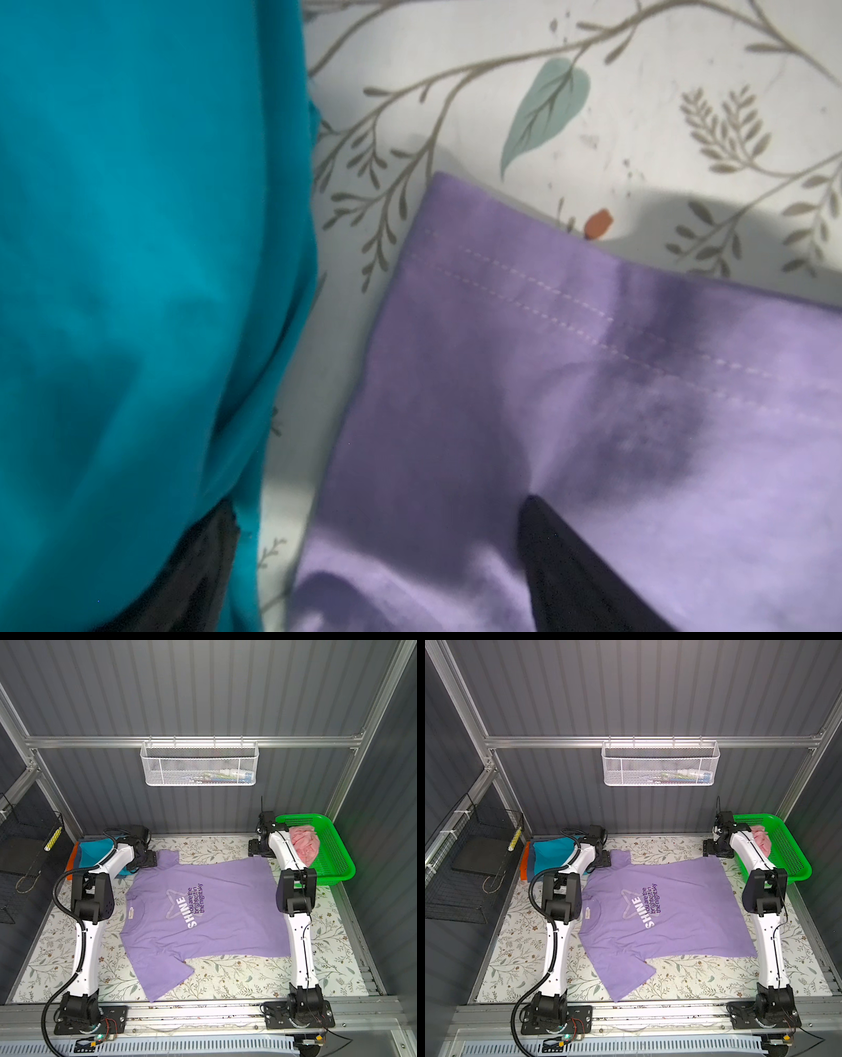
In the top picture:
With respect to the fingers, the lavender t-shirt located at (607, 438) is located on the right.
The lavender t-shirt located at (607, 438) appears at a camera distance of 9.5 cm.
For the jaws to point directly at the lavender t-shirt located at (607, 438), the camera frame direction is up.
